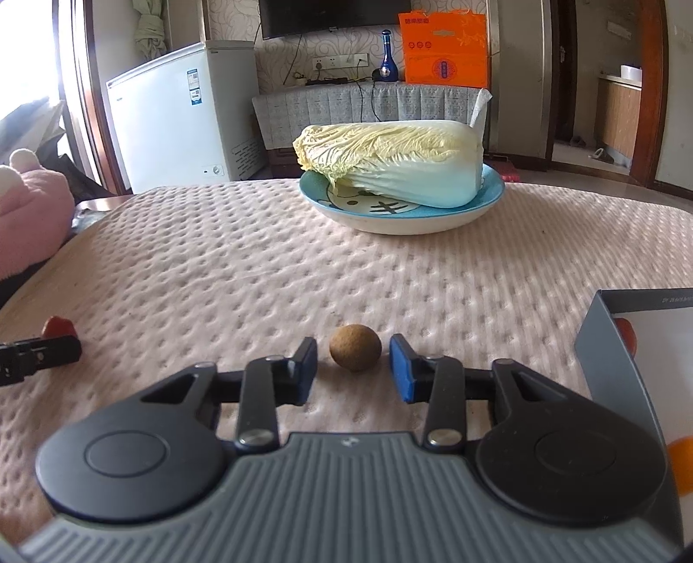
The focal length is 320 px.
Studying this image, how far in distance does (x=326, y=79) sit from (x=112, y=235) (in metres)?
1.828

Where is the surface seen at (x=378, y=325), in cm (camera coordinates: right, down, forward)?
(1.6, 3.5, 19.0)

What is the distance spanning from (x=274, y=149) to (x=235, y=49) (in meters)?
0.659

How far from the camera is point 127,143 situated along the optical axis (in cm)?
153.8

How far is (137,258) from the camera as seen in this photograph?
10.83 inches

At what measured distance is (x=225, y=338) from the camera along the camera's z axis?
0.187 metres

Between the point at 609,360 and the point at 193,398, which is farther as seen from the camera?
the point at 609,360

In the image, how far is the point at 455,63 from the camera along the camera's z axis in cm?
122.4

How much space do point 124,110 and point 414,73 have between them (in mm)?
1663

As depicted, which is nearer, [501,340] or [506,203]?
[501,340]

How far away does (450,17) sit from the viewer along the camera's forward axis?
1063 mm

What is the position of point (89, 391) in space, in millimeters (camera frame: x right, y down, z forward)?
(-171, 83, 145)

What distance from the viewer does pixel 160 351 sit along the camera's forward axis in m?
0.177

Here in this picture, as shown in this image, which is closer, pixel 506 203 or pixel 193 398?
pixel 193 398

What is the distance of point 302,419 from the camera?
0.140m

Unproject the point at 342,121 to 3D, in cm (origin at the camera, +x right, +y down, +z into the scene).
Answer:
(-4.6, -73.1, 151.7)

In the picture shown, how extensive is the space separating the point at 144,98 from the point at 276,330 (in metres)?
1.893

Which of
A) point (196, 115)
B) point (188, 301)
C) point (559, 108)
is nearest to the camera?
point (188, 301)

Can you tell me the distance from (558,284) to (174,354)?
0.268 m

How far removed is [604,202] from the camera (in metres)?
0.314

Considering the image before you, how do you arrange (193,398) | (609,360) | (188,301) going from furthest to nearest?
(188,301), (609,360), (193,398)

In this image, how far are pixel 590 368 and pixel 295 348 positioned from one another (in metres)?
0.166

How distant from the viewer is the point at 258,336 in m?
0.187
